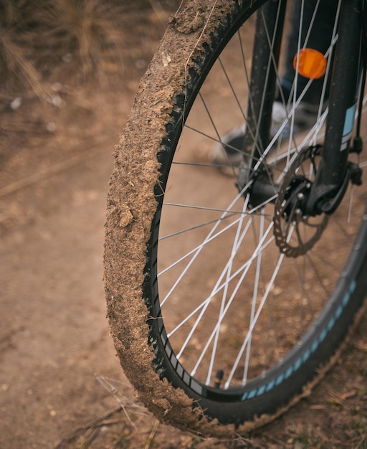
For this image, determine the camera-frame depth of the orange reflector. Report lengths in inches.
41 inches
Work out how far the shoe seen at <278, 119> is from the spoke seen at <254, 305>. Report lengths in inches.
20 inches
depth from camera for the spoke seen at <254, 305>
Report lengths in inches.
45 inches
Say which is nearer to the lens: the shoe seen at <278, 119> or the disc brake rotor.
The disc brake rotor
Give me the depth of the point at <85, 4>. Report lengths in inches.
77 inches
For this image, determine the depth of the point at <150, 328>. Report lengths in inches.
36 inches
